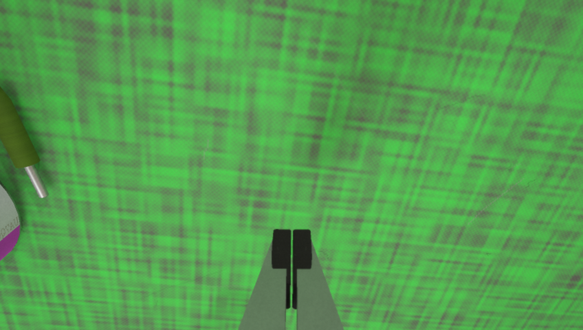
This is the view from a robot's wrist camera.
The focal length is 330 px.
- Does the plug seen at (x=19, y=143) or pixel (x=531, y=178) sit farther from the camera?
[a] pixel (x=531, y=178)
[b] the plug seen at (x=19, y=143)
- a
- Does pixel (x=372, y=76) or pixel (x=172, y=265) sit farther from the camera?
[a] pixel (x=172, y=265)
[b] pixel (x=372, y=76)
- a
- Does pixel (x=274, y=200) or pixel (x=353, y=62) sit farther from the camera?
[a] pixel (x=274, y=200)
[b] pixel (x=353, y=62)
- a
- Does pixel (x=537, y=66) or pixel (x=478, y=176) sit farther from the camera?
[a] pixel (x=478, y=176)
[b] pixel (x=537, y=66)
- a
